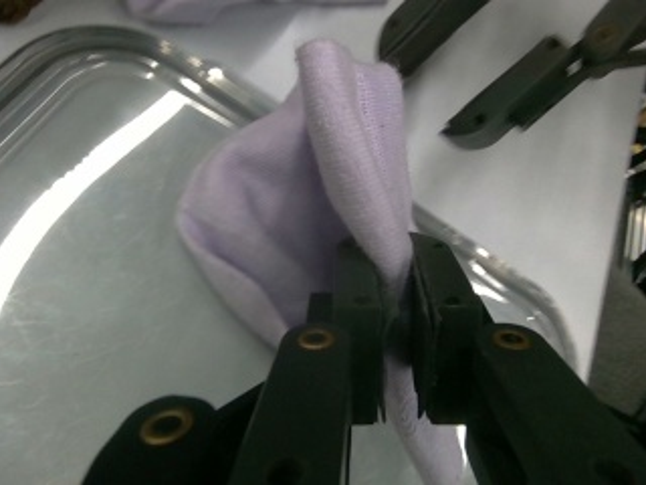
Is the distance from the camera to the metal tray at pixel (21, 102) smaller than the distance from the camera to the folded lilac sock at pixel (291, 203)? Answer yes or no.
no

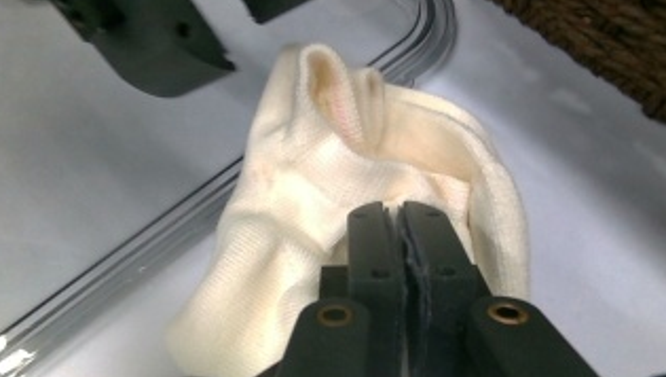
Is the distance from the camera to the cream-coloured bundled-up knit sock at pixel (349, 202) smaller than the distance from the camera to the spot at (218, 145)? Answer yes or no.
yes

